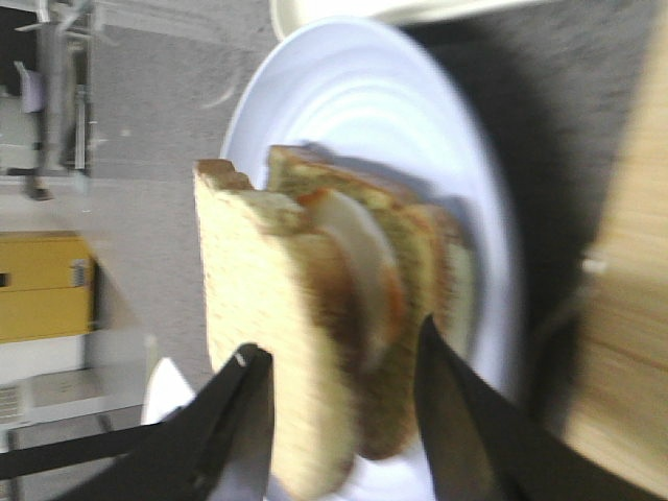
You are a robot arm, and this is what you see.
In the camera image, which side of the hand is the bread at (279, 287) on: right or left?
left
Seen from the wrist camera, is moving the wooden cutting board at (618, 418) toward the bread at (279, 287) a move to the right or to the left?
left
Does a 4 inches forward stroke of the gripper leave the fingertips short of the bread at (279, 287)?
nope
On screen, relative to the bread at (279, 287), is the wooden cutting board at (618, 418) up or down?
down
